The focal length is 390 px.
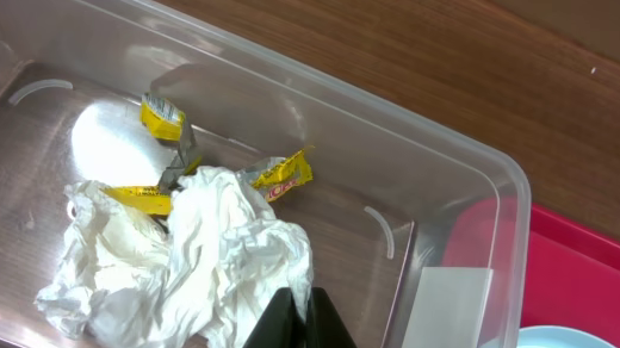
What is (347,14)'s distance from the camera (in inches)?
12.45

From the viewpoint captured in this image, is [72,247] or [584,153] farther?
[584,153]

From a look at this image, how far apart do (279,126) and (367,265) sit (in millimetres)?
109

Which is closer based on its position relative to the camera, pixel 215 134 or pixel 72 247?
pixel 72 247

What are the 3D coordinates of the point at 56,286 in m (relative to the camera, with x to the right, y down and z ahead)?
(-0.119, 0.053, 0.178)

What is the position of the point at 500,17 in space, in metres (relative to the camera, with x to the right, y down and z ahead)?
(0.170, -0.140, 0.344)

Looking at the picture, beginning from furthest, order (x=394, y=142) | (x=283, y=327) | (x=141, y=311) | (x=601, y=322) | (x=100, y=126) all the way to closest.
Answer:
(x=601, y=322)
(x=100, y=126)
(x=394, y=142)
(x=141, y=311)
(x=283, y=327)

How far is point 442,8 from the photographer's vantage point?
33.5 cm

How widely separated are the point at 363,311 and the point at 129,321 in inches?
5.46

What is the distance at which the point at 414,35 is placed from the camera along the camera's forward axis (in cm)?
32.2

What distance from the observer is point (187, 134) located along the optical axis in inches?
8.61

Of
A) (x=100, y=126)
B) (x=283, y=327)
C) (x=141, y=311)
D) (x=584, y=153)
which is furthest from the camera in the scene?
(x=584, y=153)

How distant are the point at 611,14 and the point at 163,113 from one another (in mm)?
381

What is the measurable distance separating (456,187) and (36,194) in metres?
0.249

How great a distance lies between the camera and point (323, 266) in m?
0.251

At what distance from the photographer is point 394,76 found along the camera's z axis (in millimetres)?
307

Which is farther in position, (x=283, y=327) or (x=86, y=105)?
(x=86, y=105)

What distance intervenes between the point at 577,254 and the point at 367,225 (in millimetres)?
160

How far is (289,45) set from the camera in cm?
29.9

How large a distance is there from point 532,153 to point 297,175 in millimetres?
199

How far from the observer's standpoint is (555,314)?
10.57 inches

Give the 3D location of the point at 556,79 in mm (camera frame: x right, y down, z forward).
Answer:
(214, -82, 335)

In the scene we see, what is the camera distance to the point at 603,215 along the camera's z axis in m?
0.303
